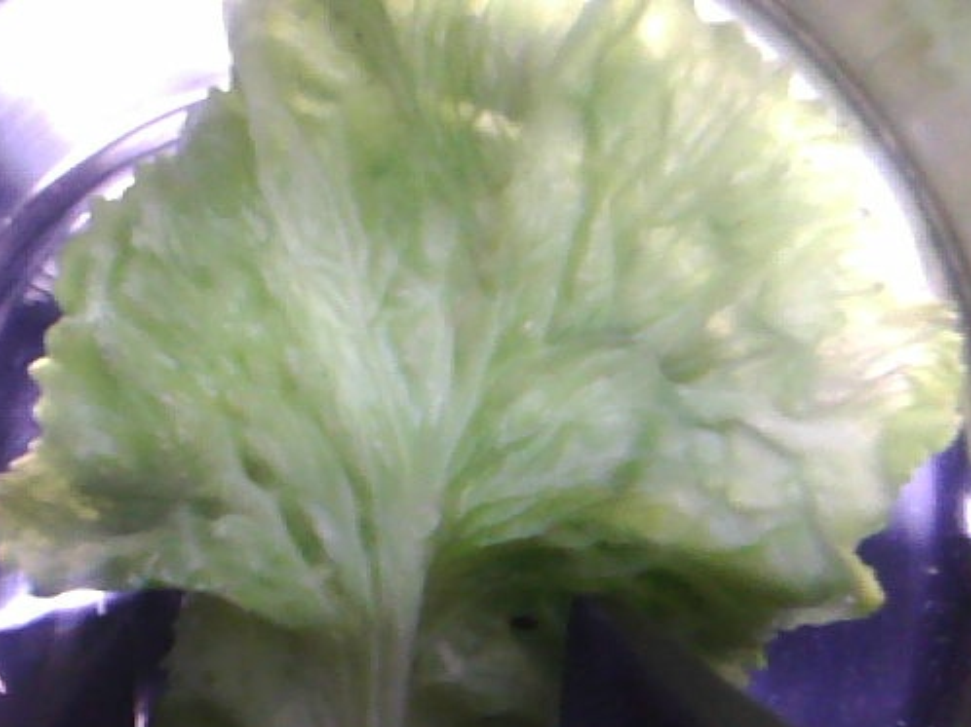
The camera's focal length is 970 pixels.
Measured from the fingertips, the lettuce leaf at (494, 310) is 5 centimetres away.
